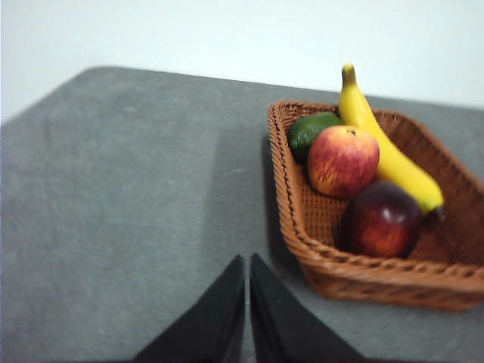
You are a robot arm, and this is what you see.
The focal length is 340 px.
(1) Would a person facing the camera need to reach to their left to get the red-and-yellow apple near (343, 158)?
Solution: Yes.
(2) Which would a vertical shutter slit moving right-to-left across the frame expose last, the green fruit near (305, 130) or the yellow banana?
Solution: The green fruit.
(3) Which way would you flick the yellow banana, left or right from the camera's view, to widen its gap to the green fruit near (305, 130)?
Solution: Right.
